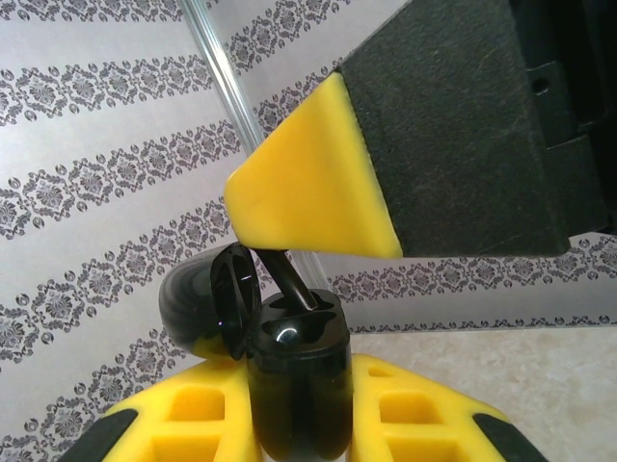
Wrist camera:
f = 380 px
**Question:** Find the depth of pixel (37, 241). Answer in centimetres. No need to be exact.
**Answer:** approximately 48 cm

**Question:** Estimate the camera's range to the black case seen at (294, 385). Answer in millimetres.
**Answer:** approximately 64 mm

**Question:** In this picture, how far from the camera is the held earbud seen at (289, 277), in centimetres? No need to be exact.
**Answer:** approximately 9 cm

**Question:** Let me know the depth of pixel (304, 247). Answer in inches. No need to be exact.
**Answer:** approximately 3 in

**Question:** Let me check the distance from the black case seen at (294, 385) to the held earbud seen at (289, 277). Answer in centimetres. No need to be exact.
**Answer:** approximately 3 cm

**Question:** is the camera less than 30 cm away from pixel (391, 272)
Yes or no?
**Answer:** no

